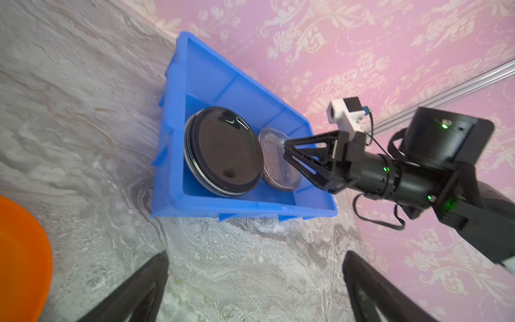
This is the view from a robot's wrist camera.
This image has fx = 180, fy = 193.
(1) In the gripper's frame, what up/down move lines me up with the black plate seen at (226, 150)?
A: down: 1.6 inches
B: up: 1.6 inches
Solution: A
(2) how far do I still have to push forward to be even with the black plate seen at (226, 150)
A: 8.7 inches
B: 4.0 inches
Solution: A
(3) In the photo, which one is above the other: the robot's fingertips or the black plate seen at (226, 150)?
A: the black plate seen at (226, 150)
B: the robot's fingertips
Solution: A
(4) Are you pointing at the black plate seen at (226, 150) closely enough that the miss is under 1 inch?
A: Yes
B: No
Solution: B
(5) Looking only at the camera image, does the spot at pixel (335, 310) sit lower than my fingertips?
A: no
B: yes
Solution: B
